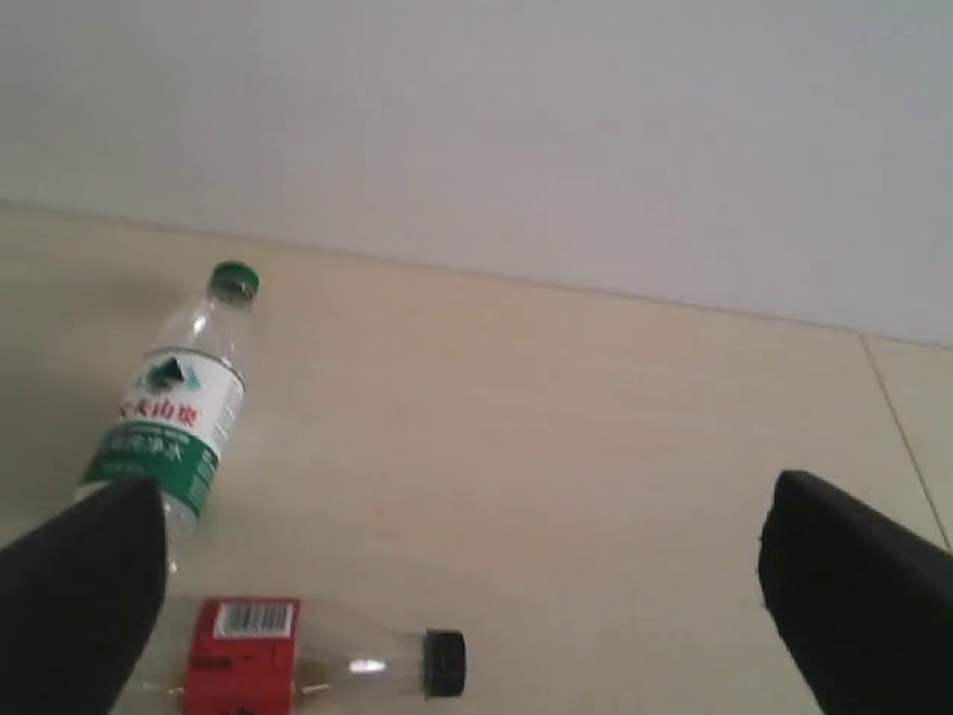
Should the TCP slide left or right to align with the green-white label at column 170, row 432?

Left

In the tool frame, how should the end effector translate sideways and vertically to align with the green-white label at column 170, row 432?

16.2 centimeters left, 12.2 centimeters down

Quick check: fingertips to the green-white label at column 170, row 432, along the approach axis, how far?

Roughly 25.7 centimeters

